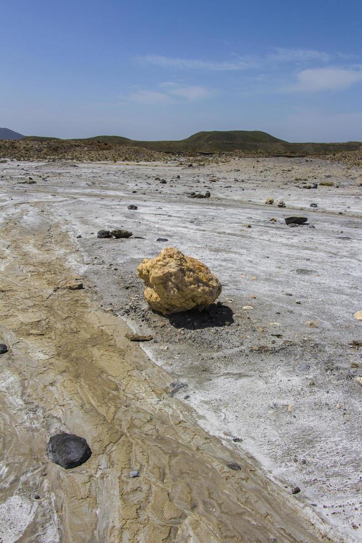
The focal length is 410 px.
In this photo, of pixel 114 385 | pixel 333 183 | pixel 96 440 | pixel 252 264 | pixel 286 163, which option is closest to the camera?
pixel 96 440

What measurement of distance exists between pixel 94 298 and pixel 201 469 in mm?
3609

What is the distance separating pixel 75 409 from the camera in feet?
13.1

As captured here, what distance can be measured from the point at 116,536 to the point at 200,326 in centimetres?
296

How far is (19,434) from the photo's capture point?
3646mm

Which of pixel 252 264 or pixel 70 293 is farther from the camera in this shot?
pixel 252 264

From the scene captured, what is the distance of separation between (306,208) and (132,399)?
41.5ft

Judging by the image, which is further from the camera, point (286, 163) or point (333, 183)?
point (286, 163)

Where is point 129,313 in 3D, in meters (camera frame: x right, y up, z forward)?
(-0.73, -0.60, 5.90)

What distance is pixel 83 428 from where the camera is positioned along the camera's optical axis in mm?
3730

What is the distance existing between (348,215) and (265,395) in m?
11.0

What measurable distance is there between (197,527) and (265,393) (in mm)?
1654

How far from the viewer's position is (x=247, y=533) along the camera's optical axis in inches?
110

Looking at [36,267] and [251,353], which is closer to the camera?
[251,353]

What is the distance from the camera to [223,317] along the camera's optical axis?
222 inches

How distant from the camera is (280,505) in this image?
3014mm

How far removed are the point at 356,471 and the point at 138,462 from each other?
68.4 inches

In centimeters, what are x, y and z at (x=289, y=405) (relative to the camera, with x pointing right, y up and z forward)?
(105, -130, 401)

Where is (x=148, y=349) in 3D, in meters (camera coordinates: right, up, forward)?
(-0.40, -0.96, 5.05)

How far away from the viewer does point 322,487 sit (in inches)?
124

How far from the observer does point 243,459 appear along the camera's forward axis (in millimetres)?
3436

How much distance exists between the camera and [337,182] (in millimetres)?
21375

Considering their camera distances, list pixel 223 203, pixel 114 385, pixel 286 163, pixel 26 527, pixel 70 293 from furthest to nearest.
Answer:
pixel 286 163, pixel 223 203, pixel 70 293, pixel 114 385, pixel 26 527
